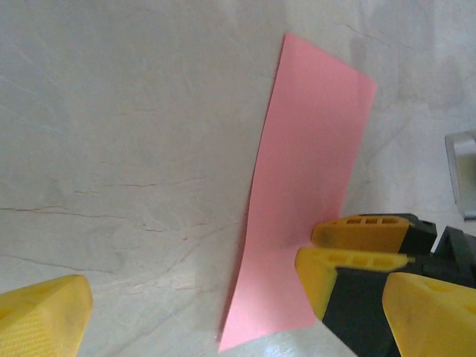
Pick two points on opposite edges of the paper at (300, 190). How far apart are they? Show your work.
Physical size: about 20.2 cm
Edge pixels: (266, 334), (332, 56)
Apparent size = sqrt((332 - 266)^2 + (334 - 56)^2) = 286 px
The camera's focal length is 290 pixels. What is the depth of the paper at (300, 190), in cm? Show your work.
Distance = focal length * physical size / apparent size = 290 * 20.2 / 286 = 20.5 cm
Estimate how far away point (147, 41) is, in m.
0.125
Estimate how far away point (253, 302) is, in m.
0.198
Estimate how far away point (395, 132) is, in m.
0.263
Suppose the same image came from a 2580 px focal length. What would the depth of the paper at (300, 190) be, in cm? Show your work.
Distance = focal length * physical size / apparent size = 2580 * 20.2 / 286 = 182.2 cm
